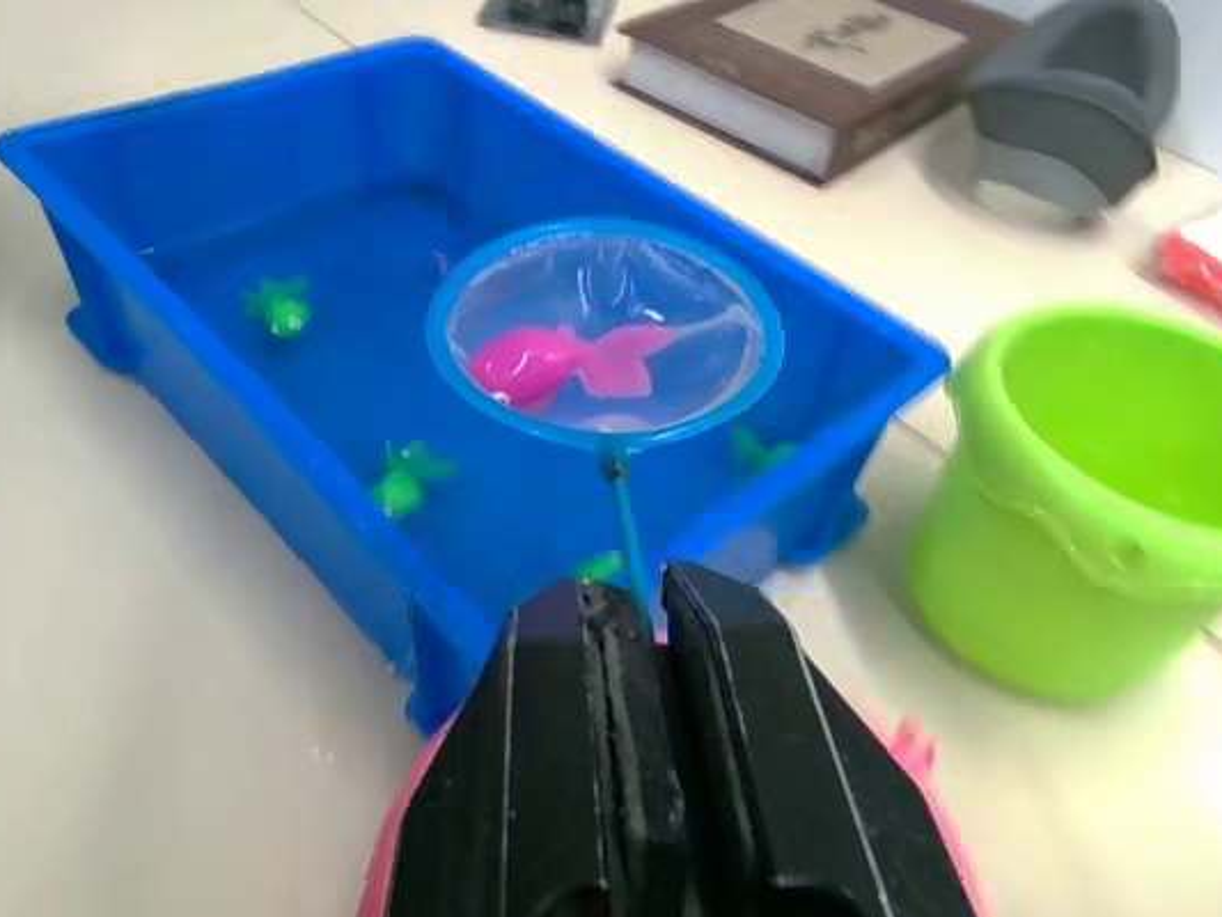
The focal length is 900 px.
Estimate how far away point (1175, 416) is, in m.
0.28
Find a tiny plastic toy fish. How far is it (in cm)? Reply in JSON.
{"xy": [413, 468], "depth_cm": 31.3}
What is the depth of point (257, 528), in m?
0.30
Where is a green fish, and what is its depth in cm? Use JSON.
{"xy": [280, 303], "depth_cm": 36.1}
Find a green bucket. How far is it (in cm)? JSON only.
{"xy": [1101, 390], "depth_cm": 28.8}
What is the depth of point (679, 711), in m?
0.07
